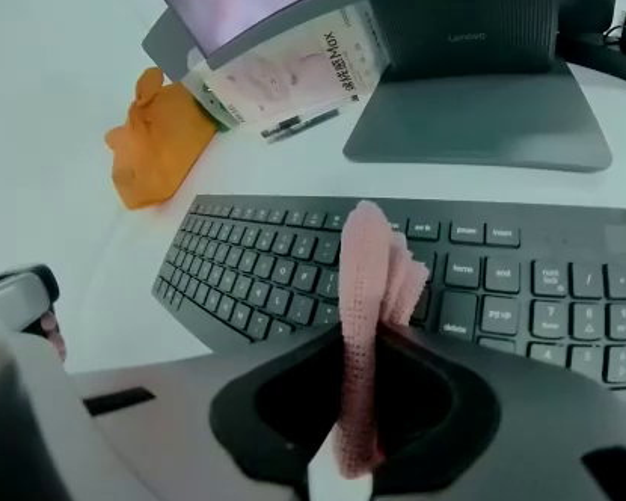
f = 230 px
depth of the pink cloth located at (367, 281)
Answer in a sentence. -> The depth of the pink cloth located at (367, 281) is 9.9 centimeters.
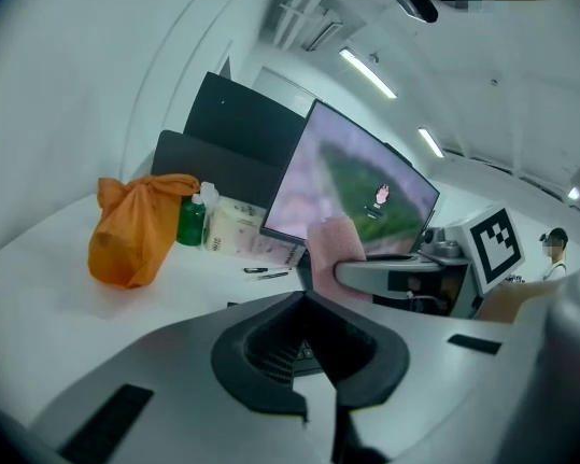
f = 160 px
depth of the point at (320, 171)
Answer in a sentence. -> The depth of the point at (320, 171) is 33.5 centimeters.
